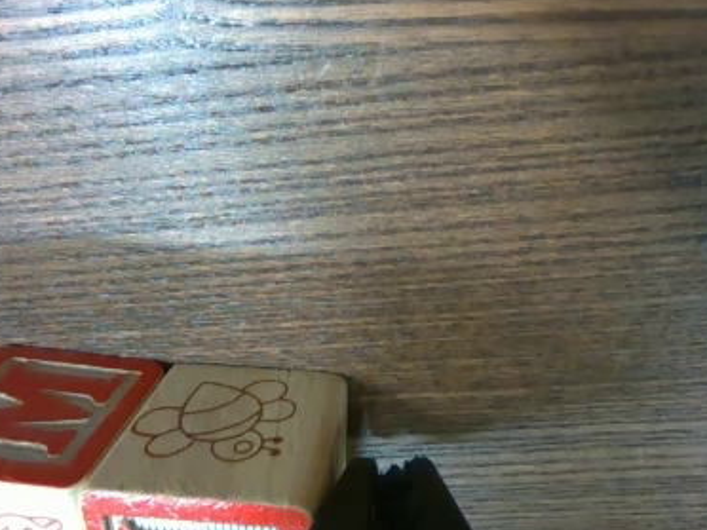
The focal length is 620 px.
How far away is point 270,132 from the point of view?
8.9cm

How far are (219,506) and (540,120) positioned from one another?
0.066 metres

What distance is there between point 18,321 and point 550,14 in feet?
0.317

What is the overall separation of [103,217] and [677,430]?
9.8cm

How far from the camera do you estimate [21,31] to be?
8.8cm

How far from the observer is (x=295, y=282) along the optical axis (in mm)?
97

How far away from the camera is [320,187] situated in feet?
0.298

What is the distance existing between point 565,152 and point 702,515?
0.071m

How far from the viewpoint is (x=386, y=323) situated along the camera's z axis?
9.8cm

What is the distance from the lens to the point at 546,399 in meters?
0.099

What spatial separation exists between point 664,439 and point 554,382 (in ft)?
0.072

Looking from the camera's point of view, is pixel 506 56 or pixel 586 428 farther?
pixel 586 428

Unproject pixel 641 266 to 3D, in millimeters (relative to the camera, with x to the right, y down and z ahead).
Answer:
(43, 0, 88)

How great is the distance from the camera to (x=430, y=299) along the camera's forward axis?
95 millimetres

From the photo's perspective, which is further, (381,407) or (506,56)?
(381,407)

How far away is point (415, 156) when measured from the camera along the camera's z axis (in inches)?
3.43

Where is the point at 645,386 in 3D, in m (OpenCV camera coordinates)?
(0.047, 0.020, 0.096)

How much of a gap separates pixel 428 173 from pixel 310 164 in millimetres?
17

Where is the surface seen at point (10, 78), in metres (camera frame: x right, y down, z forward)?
(-0.049, -0.027, 0.091)

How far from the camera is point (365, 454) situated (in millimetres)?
109
